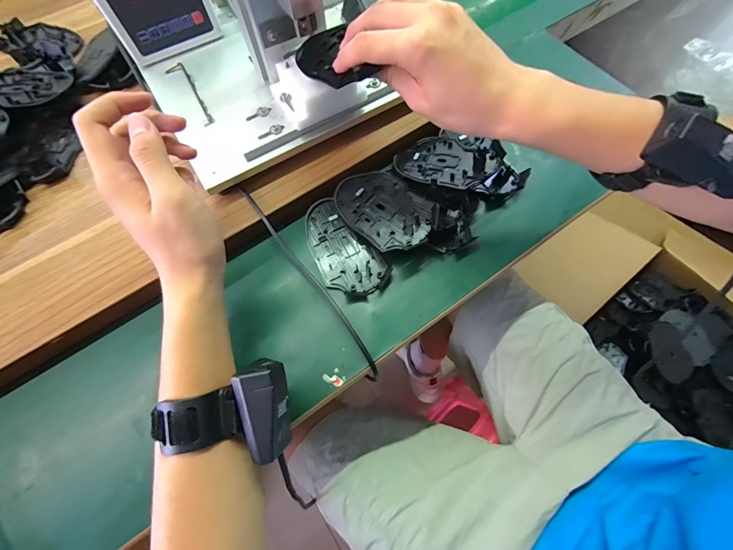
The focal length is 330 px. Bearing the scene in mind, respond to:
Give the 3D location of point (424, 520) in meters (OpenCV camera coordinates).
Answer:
(0.066, 0.280, 0.373)

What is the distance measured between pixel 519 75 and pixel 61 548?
51.6cm

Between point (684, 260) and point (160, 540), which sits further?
point (684, 260)

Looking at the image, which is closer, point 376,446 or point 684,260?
point 376,446

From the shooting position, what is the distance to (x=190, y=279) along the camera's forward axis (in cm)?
23.0

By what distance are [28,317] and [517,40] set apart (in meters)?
0.66

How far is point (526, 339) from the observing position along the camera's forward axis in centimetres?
43.9

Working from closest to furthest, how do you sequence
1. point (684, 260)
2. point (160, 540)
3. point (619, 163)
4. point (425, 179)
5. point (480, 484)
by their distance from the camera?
point (160, 540) → point (619, 163) → point (425, 179) → point (480, 484) → point (684, 260)

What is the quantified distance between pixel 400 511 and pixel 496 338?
0.813 ft

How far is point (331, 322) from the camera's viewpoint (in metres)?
0.32

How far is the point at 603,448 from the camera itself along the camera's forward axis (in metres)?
0.39

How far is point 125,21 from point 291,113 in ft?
0.69

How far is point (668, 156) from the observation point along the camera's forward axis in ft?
0.71

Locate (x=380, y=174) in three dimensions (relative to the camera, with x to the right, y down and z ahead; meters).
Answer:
(0.016, -0.111, 0.360)

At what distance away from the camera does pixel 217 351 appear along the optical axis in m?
0.24

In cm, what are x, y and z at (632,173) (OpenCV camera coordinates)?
(21.0, -8.0, 25.8)

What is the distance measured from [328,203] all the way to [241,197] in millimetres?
92

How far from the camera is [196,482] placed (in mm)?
218

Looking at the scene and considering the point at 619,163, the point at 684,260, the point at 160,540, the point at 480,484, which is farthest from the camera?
the point at 684,260

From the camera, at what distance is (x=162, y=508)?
0.22 m

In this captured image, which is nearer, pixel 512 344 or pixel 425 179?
pixel 425 179

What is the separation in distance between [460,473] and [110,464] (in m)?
0.37

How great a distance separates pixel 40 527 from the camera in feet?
0.86
